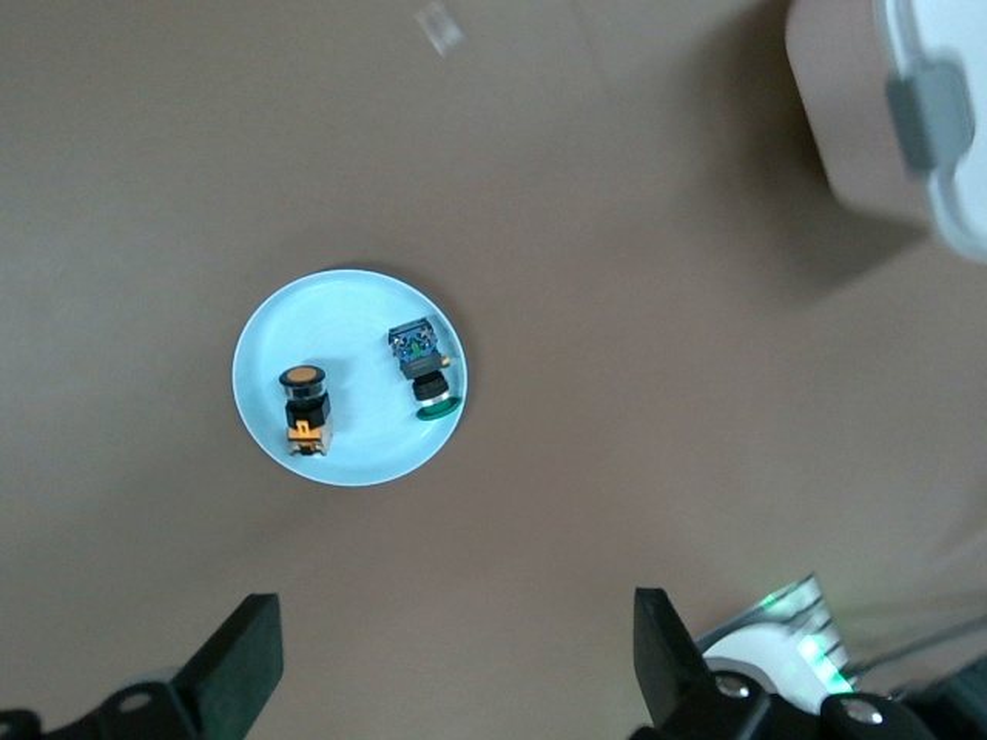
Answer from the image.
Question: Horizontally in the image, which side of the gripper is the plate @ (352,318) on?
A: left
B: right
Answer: A

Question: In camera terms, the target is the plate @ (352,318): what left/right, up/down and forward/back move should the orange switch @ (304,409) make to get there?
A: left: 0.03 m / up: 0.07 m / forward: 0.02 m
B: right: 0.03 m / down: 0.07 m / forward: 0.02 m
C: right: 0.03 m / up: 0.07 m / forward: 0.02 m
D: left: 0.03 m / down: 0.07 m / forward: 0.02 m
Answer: C

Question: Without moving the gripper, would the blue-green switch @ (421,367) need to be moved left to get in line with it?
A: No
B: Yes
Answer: A

